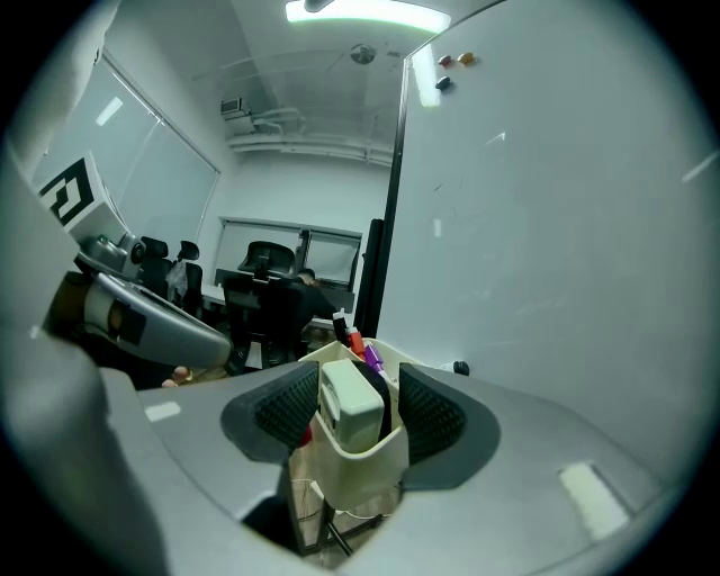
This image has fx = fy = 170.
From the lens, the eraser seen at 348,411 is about 0.070 m away.
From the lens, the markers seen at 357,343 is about 0.179 m away.
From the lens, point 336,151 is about 1.894 m away.
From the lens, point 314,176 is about 2.105 m away.
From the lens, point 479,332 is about 0.112 m away.
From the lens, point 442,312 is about 0.144 m away.
